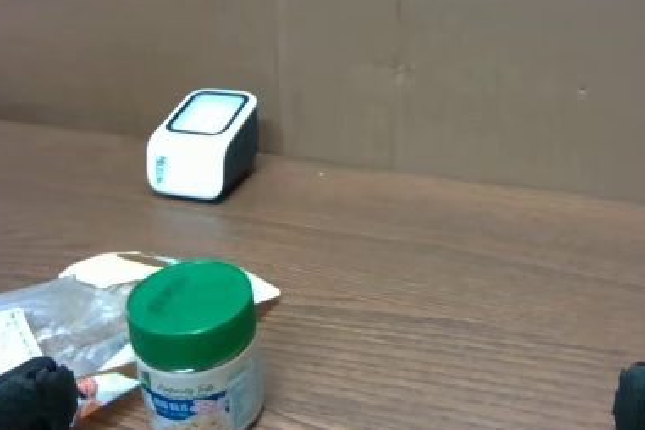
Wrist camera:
Right now, the green-lidded jar is 19.6cm from the gripper tips.
